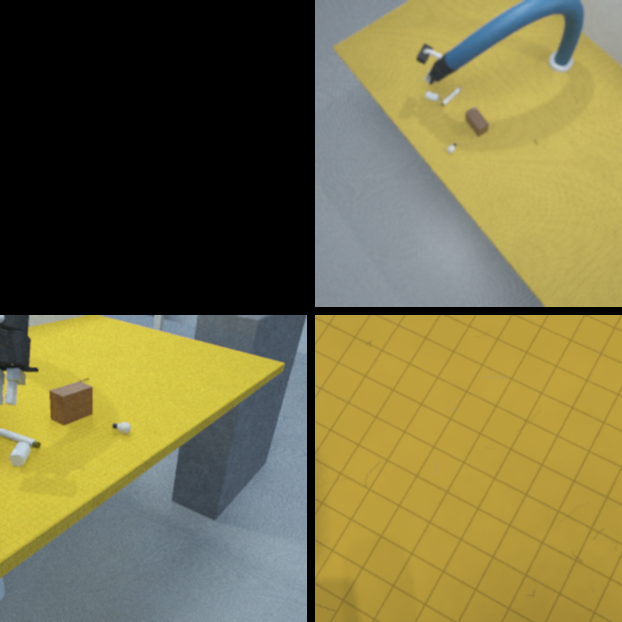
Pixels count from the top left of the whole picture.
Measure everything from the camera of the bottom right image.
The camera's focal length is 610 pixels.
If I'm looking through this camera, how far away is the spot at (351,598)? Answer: 20.6 cm
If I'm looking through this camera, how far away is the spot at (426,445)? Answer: 22.1 cm
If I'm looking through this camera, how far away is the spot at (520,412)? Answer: 22.4 cm
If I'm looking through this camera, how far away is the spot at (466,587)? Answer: 20.6 cm
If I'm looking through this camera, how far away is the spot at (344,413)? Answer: 22.5 cm
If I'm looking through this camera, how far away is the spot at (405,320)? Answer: 23.6 cm
